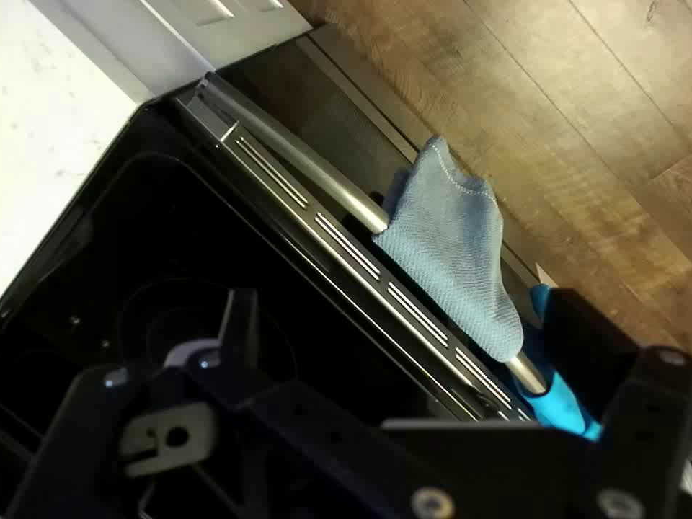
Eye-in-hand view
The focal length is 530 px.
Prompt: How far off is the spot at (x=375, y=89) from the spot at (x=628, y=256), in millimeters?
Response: 810

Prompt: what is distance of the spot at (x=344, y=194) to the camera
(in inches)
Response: 23.3

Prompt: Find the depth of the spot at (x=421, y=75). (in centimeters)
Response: 132.6

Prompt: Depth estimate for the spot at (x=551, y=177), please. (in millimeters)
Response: 1400

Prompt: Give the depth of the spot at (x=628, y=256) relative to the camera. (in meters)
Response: 1.460

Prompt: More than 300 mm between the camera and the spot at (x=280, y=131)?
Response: Yes.

